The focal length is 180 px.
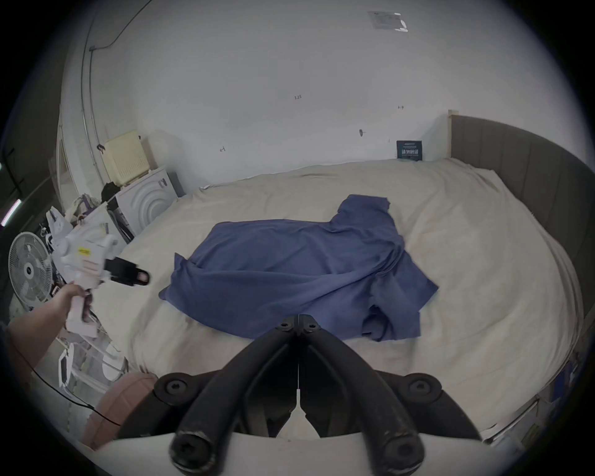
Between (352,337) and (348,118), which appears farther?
(348,118)

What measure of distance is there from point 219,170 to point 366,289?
1386mm

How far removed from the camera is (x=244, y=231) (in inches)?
20.65

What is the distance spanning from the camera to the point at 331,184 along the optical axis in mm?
687

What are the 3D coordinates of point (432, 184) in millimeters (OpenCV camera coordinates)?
(506, -202, 515)

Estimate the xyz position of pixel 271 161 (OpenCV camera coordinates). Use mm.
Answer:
(-183, -531, 1144)

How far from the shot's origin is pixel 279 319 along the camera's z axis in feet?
0.91

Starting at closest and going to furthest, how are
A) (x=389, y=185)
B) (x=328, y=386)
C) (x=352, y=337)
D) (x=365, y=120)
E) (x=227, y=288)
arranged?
(x=328, y=386)
(x=352, y=337)
(x=227, y=288)
(x=389, y=185)
(x=365, y=120)

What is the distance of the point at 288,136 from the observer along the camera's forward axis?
101.6 cm

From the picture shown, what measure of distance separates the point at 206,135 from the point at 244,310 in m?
1.36

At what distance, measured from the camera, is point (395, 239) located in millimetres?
337

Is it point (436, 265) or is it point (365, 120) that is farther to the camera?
point (365, 120)

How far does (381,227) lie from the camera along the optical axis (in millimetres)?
375

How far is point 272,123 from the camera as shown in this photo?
0.98 m

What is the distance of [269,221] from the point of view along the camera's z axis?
1.777 ft

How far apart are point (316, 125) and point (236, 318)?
3.559ft

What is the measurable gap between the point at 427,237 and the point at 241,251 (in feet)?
1.52

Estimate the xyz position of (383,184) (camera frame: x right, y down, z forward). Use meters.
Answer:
(0.327, -0.204, 0.598)

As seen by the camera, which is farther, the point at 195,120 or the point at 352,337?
the point at 195,120

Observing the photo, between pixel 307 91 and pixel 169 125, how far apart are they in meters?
1.22

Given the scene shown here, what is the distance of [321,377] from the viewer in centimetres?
6.6

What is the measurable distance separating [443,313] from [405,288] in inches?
3.33

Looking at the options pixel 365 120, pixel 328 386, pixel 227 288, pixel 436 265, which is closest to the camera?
pixel 328 386
